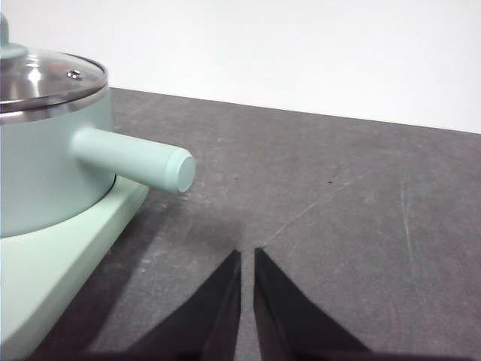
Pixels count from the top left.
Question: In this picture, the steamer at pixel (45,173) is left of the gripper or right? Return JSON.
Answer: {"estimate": "left"}

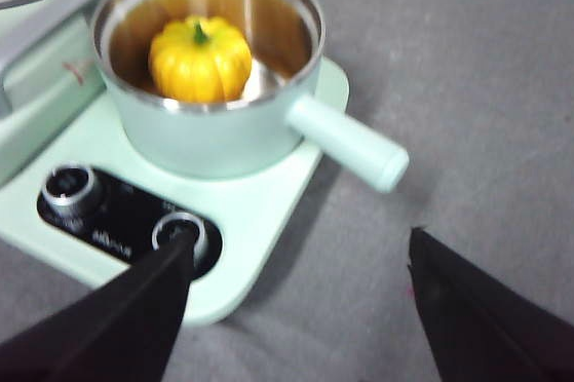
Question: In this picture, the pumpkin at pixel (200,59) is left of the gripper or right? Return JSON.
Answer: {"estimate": "left"}

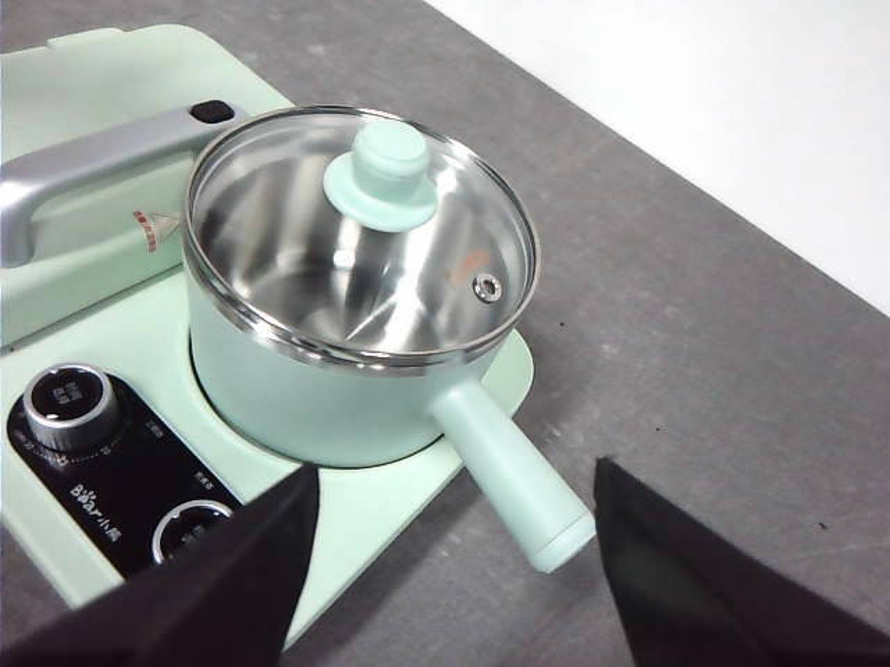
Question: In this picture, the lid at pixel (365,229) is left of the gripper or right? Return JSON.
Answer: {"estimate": "left"}

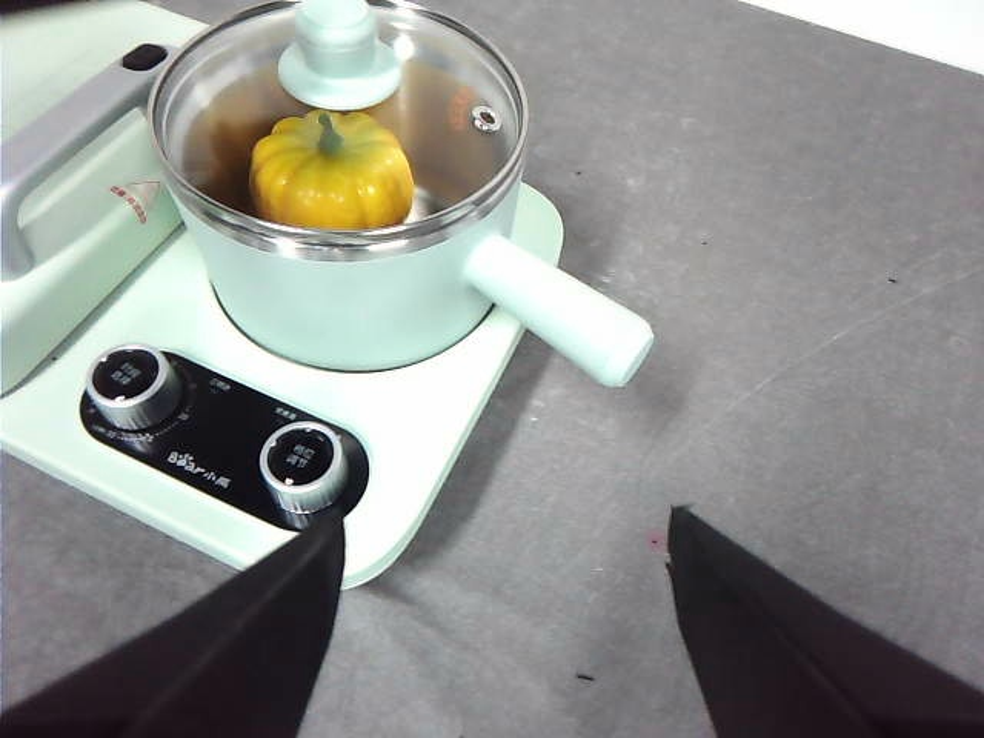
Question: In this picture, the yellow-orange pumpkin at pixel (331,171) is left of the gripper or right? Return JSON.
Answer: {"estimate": "left"}

